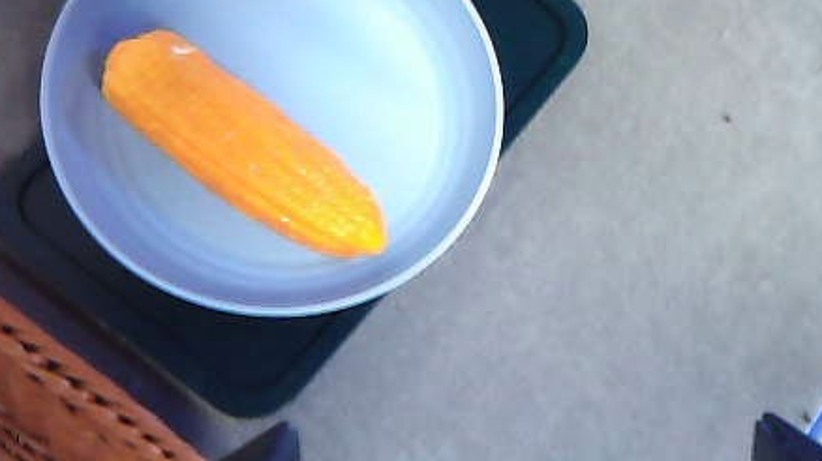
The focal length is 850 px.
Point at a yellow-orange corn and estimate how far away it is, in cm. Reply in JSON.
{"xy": [244, 145], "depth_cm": 36.8}
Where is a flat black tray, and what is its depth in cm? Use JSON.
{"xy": [535, 12], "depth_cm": 45.7}
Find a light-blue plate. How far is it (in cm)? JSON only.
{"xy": [387, 12], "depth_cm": 43.9}
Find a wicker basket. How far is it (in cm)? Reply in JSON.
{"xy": [10, 426], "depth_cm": 35.8}
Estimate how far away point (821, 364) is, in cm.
44.9
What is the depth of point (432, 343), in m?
0.410
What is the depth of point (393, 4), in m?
0.439
